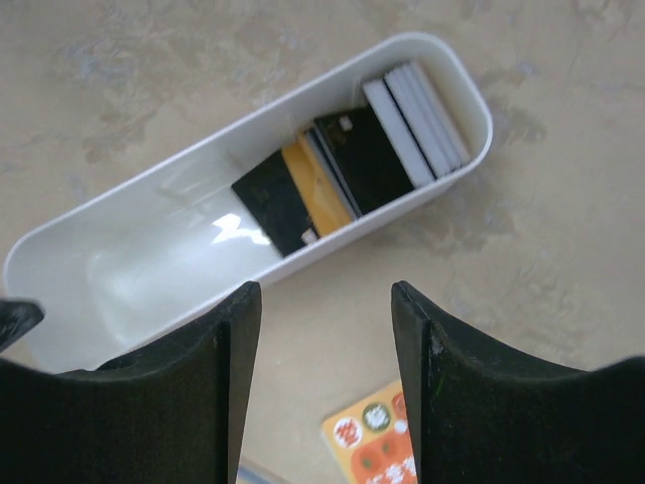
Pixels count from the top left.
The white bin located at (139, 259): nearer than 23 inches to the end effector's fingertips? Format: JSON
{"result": true}

